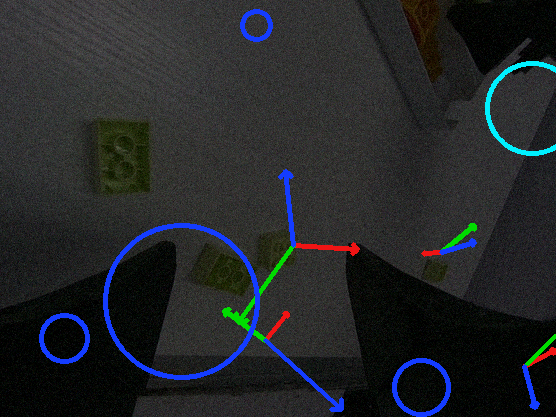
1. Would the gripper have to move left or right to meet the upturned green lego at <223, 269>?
It's left for the upturned green lego at <223, 269>.
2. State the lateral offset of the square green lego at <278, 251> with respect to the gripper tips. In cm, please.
Roughly 1.1 centimetres to the right.
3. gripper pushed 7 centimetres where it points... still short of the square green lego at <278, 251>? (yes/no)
Yes
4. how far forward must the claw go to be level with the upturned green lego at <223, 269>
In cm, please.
The upturned green lego at <223, 269>: 6.3 centimetres.
